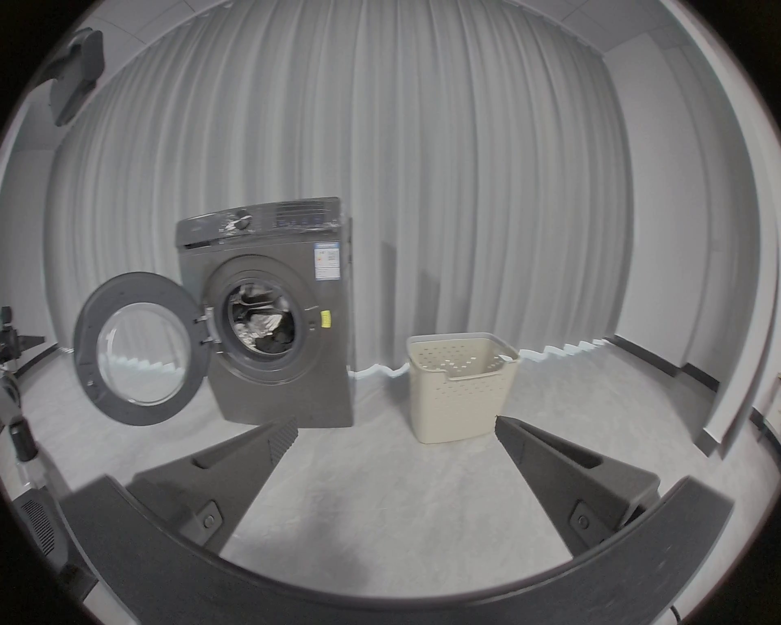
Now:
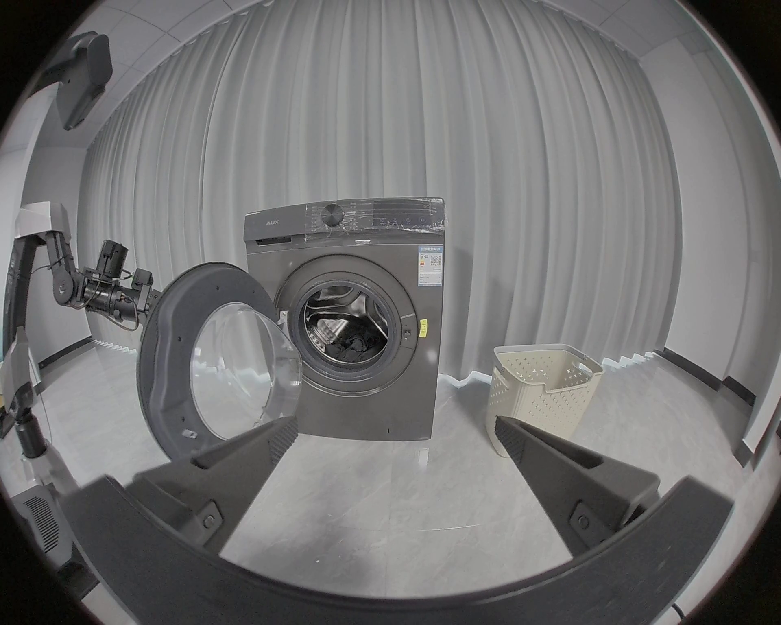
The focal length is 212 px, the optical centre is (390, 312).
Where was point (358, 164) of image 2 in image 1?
[290, 165]
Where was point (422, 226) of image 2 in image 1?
[316, 225]
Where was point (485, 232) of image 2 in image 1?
[411, 227]
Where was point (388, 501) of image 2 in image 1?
[306, 482]
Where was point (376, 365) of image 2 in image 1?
[288, 355]
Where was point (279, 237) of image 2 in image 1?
[202, 241]
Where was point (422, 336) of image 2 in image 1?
[326, 326]
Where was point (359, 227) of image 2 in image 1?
[263, 229]
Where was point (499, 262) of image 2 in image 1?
[426, 255]
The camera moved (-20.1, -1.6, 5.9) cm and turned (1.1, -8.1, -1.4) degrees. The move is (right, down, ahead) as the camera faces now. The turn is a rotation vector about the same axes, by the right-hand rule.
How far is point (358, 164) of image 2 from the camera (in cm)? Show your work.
Match in image 1: (290, 165)
Lens distortion: too large to triangulate
Depth by eye: about 88.5 cm
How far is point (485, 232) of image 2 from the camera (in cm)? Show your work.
Match in image 1: (411, 227)
Lens distortion: too large to triangulate
Depth by eye: about 92.1 cm
